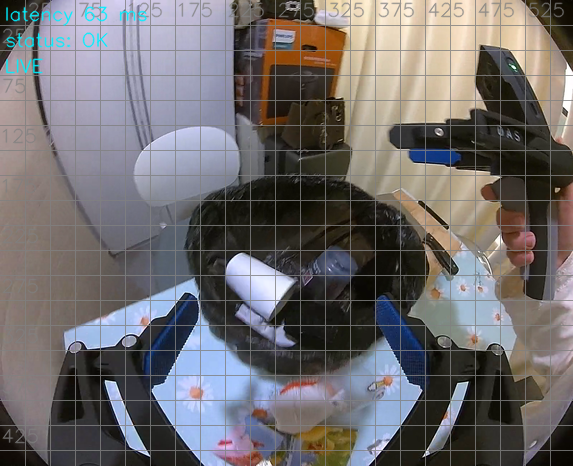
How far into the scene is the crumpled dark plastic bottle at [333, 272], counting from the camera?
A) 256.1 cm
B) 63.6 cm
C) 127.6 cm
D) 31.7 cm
D) 31.7 cm
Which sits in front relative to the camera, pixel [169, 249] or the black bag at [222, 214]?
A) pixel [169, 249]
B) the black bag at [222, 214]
B) the black bag at [222, 214]
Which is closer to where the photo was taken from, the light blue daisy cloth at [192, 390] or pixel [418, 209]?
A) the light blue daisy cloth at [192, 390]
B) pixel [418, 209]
A) the light blue daisy cloth at [192, 390]
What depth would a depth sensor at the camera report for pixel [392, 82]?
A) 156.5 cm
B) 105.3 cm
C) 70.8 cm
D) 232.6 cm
C) 70.8 cm
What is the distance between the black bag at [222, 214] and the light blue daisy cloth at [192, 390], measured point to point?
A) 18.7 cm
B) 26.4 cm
B) 26.4 cm
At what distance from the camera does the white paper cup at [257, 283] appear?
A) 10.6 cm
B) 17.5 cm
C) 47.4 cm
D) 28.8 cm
D) 28.8 cm
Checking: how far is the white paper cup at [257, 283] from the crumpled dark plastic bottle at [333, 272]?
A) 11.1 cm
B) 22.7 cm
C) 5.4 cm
A) 11.1 cm
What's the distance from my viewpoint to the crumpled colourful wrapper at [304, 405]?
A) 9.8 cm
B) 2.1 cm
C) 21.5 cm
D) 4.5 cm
C) 21.5 cm
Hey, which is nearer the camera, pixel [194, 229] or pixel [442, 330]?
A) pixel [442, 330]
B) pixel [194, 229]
B) pixel [194, 229]
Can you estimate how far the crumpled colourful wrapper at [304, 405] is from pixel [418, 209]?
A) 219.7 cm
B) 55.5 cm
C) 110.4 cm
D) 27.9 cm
B) 55.5 cm
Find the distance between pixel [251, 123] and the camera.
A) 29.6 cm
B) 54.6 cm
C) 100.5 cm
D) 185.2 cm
C) 100.5 cm
